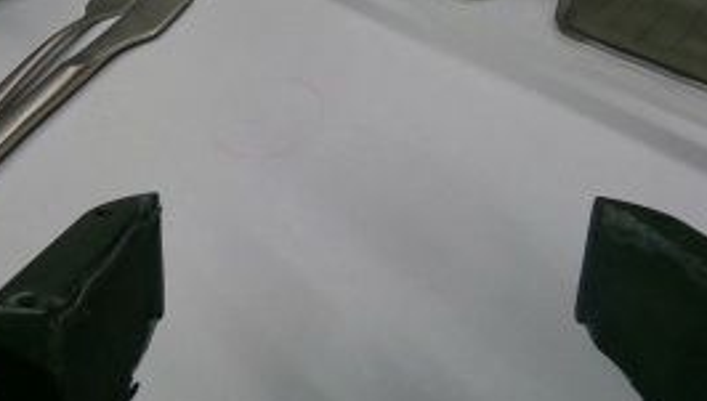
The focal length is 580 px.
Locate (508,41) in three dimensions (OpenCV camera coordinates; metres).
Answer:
(0.054, -0.056, 0.206)

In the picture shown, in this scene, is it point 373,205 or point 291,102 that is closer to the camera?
point 373,205

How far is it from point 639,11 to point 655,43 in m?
0.012

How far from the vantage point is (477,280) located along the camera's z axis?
0.151 metres

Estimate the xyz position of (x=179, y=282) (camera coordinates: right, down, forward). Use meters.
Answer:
(-0.048, 0.023, 0.158)

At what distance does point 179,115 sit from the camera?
199 millimetres

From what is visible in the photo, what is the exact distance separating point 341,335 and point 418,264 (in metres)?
0.028

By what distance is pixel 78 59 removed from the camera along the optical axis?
8.65 inches

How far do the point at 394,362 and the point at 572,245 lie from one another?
56 millimetres

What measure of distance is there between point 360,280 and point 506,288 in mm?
37

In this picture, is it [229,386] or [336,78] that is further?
[336,78]

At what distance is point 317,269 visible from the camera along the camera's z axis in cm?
15.7

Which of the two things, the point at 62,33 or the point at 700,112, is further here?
the point at 62,33

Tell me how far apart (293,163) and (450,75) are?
0.063 meters

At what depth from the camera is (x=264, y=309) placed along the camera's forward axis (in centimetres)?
15.1

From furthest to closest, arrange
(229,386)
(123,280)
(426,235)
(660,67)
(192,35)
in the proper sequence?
(192,35)
(660,67)
(426,235)
(229,386)
(123,280)

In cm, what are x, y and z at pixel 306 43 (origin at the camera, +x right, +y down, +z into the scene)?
(-1.8, -5.9, 21.6)

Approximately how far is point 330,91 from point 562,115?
0.246ft

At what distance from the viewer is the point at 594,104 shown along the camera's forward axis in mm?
184

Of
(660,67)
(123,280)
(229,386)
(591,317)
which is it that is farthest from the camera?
(660,67)

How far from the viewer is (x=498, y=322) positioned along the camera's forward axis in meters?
0.143

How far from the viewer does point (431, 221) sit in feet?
0.534

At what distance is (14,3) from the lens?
0.840 ft
